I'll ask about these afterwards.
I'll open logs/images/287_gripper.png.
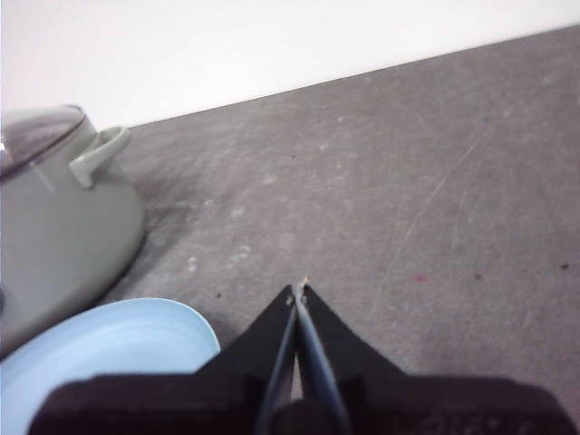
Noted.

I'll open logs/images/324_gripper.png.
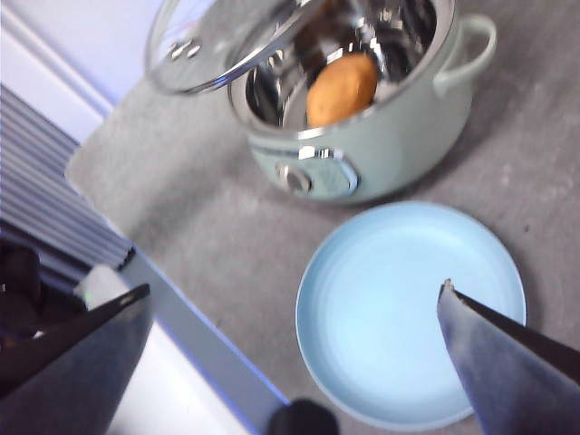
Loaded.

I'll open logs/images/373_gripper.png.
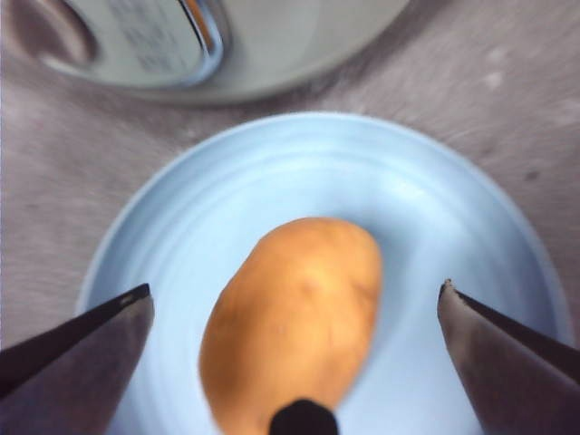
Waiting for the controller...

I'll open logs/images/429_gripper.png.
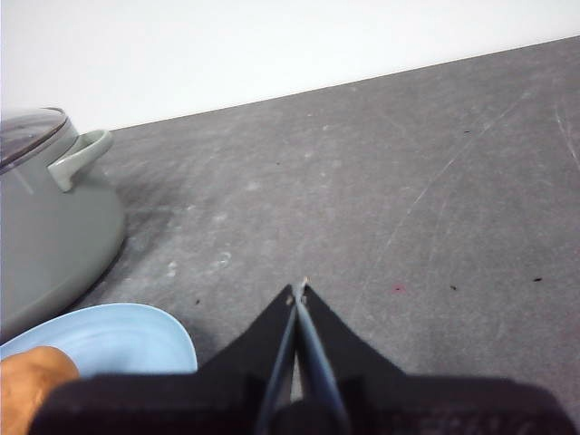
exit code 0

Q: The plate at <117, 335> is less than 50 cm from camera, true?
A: Yes.
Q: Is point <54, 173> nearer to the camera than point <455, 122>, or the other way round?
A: Point <54, 173>.
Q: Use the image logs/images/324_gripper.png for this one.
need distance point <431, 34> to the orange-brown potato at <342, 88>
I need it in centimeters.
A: About 9.8 cm.
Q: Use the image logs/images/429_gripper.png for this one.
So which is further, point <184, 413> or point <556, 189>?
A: Point <556, 189>.
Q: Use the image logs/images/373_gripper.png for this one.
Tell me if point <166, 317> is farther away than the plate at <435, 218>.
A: No.
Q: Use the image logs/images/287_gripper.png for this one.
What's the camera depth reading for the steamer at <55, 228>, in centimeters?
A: About 31.5 cm.
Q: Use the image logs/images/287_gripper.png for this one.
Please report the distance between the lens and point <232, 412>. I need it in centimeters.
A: About 5.2 cm.
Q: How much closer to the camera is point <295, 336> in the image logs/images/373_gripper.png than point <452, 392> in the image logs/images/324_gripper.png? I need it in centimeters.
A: 19.4 cm.
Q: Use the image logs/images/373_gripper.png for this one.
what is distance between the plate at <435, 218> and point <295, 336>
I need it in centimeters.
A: About 9.8 cm.
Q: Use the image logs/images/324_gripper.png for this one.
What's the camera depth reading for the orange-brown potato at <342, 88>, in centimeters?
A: About 41.5 cm.
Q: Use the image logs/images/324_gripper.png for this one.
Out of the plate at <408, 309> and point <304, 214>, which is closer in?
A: The plate at <408, 309>.
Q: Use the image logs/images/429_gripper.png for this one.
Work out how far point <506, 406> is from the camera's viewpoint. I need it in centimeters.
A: About 5.3 cm.
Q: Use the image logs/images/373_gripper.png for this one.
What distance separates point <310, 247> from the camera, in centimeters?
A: About 14.4 cm.
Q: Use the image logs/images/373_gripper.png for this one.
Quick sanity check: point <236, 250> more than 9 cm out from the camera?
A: Yes.
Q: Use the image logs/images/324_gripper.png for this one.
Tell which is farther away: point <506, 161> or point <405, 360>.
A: Point <506, 161>.
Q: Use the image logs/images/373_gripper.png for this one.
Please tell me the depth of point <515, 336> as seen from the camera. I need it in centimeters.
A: About 9.1 cm.
